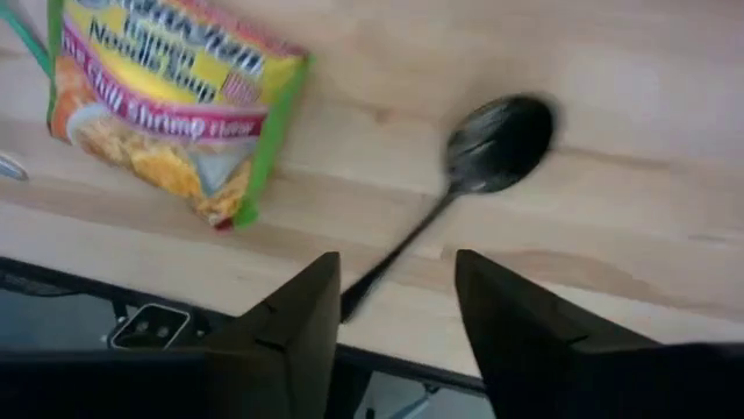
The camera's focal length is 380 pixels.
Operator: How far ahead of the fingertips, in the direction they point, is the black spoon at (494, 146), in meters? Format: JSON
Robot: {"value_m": 0.092}
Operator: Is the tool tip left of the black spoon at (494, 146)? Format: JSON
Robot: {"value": true}
